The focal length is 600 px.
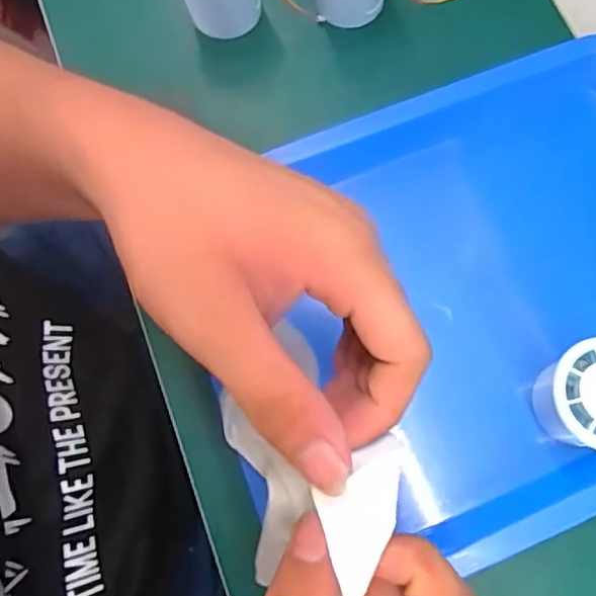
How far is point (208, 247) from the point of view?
20.4 centimetres

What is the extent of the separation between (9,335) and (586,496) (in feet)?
1.071

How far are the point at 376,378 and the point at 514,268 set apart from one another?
0.796 ft

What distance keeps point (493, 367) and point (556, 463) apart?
0.078 m

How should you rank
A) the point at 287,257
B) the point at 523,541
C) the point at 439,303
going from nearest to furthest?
1. the point at 287,257
2. the point at 523,541
3. the point at 439,303

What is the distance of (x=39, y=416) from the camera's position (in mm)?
356

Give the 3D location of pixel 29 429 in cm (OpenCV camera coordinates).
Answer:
(-14.4, 7.1, 34.9)

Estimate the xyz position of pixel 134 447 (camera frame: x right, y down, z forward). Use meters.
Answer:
(-0.098, 0.091, 0.385)

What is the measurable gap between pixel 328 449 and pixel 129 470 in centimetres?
22.2

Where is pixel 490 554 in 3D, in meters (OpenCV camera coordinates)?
(0.100, 0.132, 0.303)

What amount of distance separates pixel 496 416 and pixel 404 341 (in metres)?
0.204

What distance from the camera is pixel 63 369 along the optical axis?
1.235 feet

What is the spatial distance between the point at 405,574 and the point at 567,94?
32.5 cm

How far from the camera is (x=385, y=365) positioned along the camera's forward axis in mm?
207

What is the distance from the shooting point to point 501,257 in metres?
0.411

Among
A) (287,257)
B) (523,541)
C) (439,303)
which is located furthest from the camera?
(439,303)

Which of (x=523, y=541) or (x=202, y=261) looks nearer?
(x=202, y=261)

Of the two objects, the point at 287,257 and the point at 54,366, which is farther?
the point at 54,366

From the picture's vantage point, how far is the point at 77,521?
0.348 m

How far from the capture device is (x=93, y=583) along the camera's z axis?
1.121 feet

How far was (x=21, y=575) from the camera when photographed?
323mm

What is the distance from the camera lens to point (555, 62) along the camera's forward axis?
368 mm
